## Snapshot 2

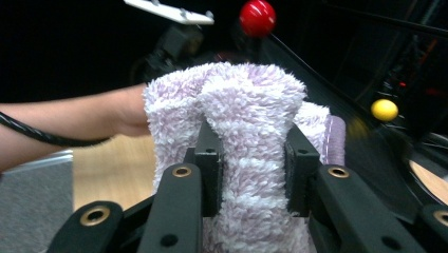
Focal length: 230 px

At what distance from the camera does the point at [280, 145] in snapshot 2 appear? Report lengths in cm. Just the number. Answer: 8.5
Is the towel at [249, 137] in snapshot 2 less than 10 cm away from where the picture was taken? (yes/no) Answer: yes
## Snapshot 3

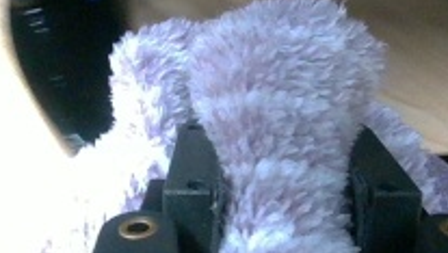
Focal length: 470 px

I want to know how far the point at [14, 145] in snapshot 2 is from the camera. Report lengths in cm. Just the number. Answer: 26.2
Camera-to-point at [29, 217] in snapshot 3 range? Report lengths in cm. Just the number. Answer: 11.6
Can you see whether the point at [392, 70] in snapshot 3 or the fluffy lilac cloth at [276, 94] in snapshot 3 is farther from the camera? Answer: point at [392, 70] in snapshot 3
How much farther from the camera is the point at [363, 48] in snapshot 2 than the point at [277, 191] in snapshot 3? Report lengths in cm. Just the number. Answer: 121.2
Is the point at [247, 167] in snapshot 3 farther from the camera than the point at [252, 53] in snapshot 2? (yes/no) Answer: no
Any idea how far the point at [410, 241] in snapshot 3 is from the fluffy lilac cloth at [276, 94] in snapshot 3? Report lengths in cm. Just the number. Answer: 3.6
